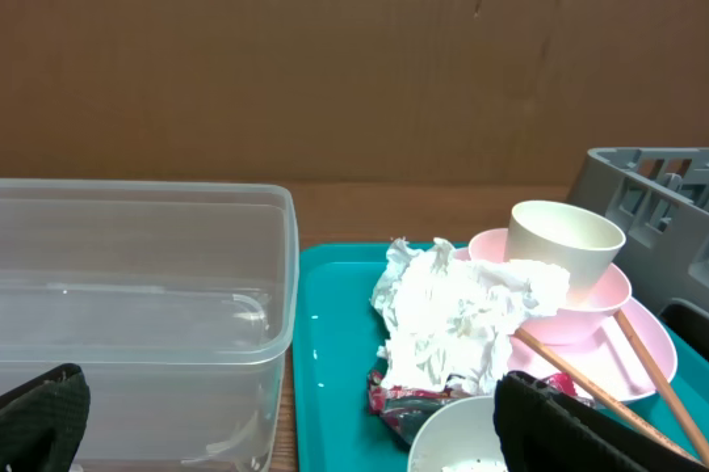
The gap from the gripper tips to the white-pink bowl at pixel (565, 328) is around 11.2 inches.
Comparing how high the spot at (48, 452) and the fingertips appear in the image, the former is lower.
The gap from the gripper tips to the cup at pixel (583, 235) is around 12.6 inches.
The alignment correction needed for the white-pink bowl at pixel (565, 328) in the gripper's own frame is 7.6 inches right and 4.7 inches down.
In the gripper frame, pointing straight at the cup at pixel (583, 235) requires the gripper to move down.
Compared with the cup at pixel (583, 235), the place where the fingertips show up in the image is lower.
